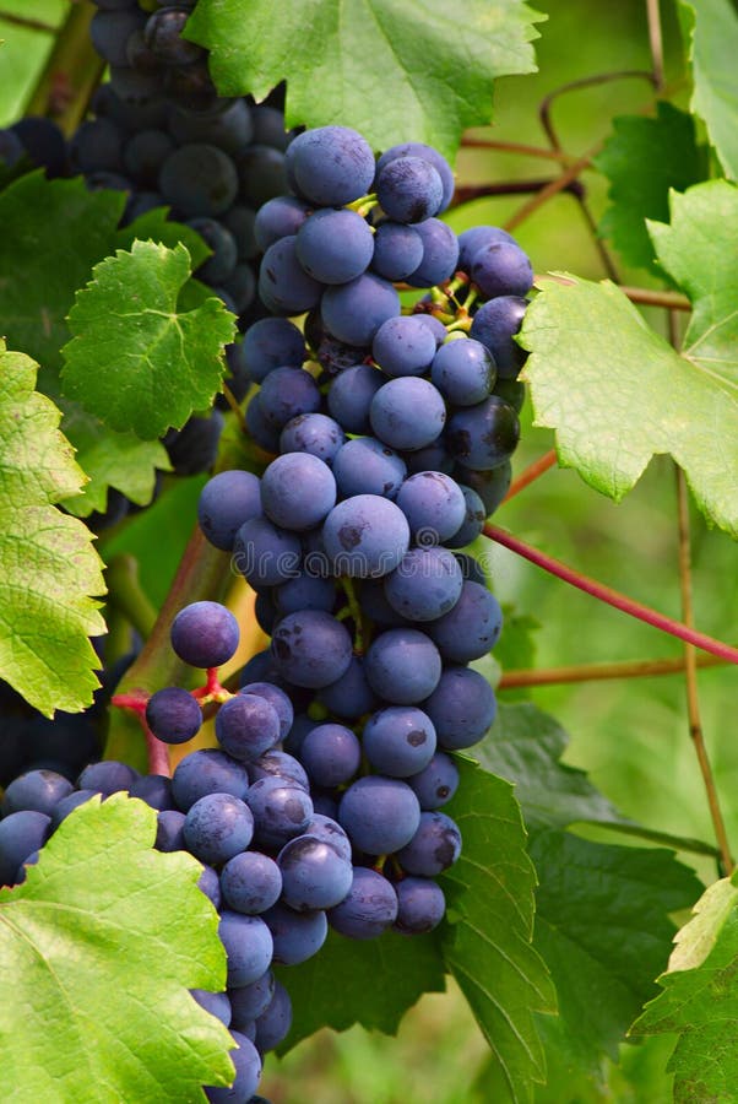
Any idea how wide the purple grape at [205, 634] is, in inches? 0.5 inches, roughly.
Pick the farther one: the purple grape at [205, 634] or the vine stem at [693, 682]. The more distant is the vine stem.
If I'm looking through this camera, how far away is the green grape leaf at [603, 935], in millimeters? The green grape leaf at [603, 935] sits about 428 millimeters away.
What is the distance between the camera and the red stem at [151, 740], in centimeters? Close to 36.0 centimeters.
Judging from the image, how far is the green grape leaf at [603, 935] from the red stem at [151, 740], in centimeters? The distance is about 12.4 centimeters.
